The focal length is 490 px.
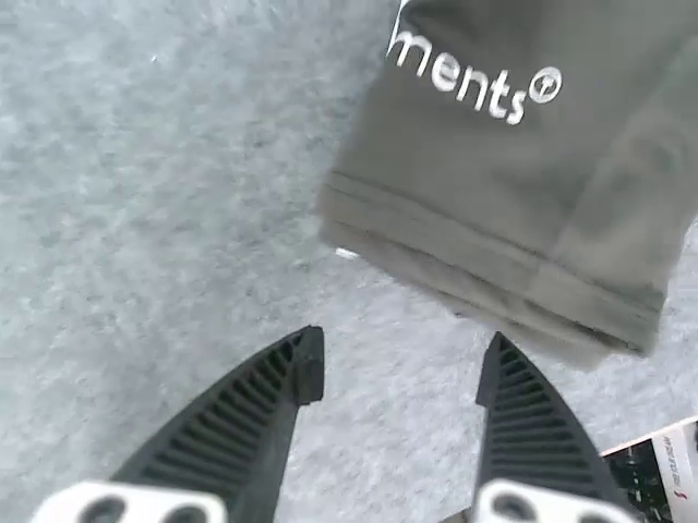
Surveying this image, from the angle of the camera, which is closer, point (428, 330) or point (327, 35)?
point (327, 35)

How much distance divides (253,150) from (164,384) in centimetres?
12.7

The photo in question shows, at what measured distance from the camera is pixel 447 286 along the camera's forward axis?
8.10 inches

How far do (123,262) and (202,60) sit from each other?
0.326 ft

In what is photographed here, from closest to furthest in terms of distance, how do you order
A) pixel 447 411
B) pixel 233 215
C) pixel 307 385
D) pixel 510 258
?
pixel 307 385 → pixel 510 258 → pixel 233 215 → pixel 447 411

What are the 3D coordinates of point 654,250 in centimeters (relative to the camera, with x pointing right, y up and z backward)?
(12.6, 0.5, -21.0)

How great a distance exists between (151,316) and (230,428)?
166 mm

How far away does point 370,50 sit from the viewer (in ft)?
0.714

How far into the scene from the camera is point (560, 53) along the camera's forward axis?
0.202m

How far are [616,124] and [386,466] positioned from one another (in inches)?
8.18

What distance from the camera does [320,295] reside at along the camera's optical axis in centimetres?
24.7

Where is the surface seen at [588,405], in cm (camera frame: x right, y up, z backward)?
(12.9, -8.1, -27.8)

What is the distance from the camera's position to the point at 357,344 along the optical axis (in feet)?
0.838

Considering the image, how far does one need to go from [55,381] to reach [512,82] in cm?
25.3

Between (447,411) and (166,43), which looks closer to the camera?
(166,43)

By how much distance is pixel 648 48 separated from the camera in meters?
0.210

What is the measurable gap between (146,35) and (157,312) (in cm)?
12.5

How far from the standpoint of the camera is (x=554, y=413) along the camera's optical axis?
9.6 cm

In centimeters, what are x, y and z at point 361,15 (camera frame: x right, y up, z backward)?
(0.1, 10.7, -21.3)

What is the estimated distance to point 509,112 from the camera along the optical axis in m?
0.199

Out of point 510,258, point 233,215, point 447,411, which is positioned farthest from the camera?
point 447,411

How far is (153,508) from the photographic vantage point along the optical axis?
0.234ft
